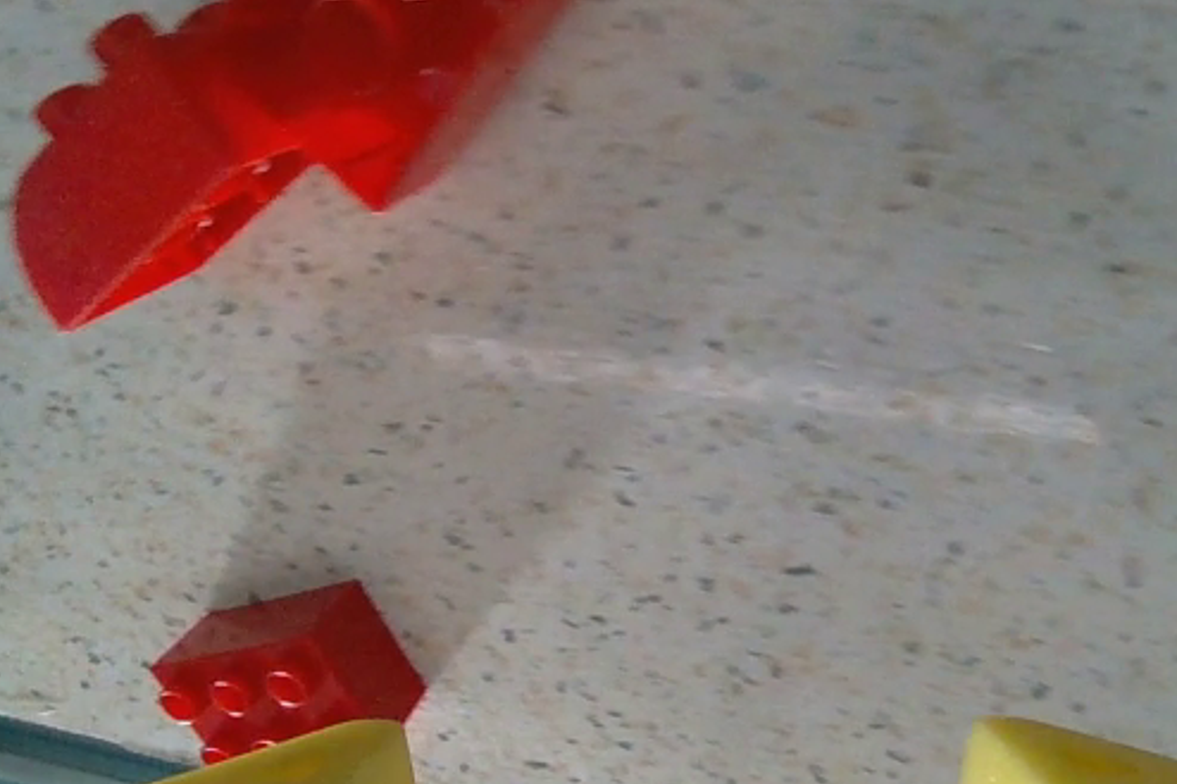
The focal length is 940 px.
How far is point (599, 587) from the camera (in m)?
0.18
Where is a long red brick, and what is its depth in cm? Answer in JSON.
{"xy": [322, 41], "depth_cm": 12.0}
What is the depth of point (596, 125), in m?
0.14
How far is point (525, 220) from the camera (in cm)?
14.9
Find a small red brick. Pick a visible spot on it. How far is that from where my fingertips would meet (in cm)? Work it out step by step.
Where the fingertips would meet: pixel (684, 765), depth ~ 9.3 cm
Small red brick: pixel (287, 666), depth ~ 18.6 cm
Forward = object depth - fingertip depth = 18.6 - 9.3 = 9.3 cm
Right of the fingertips ~ -7.8 cm
Down from the fingertips ~ 1.5 cm
Total distance = sqrt(forward**2 + right**2 + down**2) = sqrt(9.3**2 + (-7.8)**2 + 1.5**2) = 12.2 cm
